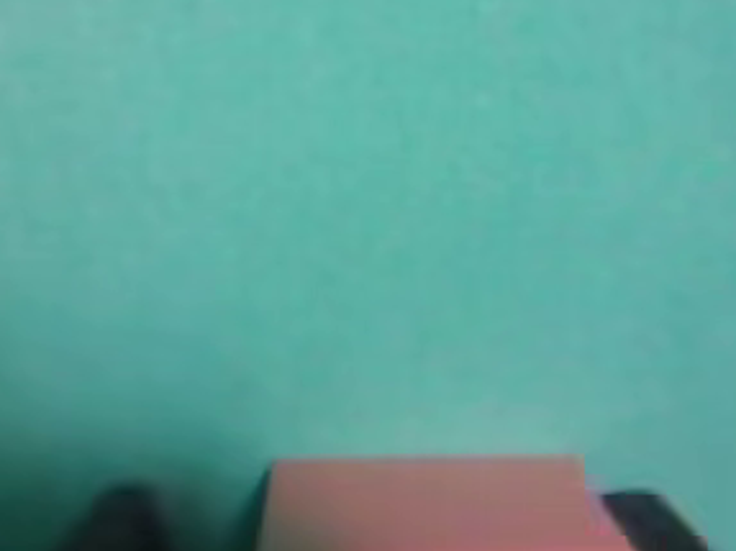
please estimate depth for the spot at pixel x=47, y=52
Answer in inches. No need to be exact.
It's 5in away.

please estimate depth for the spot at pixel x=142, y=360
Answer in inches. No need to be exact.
It's 5in away.

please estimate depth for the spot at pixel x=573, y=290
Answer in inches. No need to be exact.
It's 5in away.

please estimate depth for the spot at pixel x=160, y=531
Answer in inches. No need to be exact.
It's 4in away.

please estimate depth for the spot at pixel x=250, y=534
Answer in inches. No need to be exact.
It's 5in away.

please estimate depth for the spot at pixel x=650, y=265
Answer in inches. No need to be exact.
It's 5in away.

